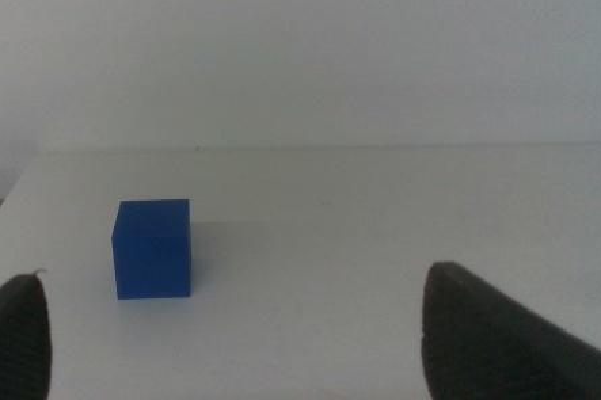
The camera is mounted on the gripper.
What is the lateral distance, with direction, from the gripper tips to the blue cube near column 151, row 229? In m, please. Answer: left 0.047 m
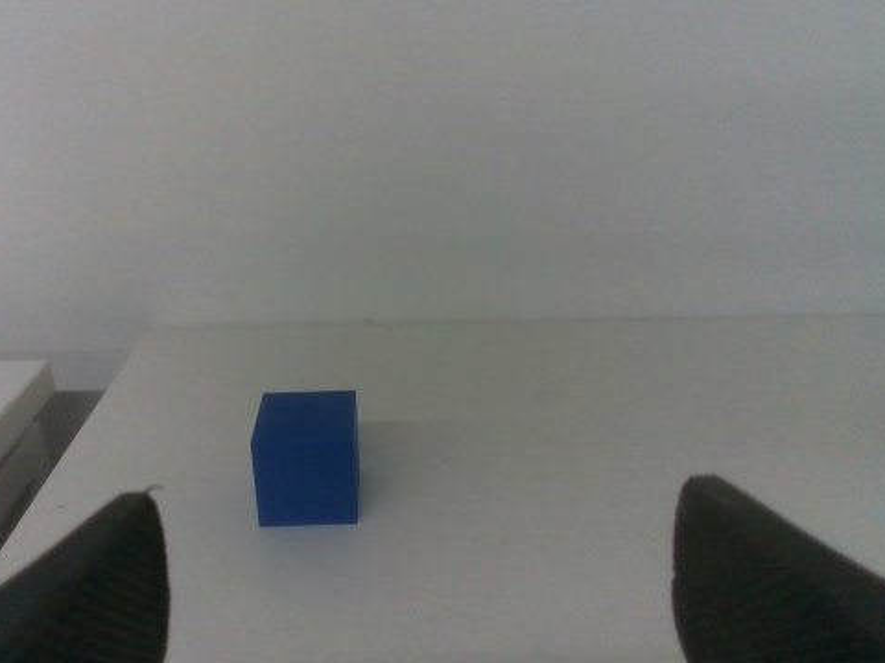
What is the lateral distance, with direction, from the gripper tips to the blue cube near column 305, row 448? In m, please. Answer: left 0.046 m
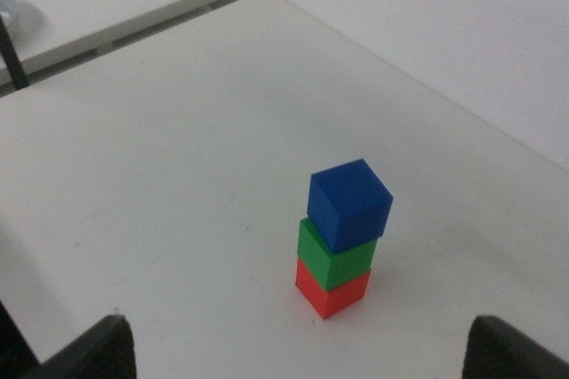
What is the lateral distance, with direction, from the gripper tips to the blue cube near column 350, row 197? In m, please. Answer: right 0.055 m
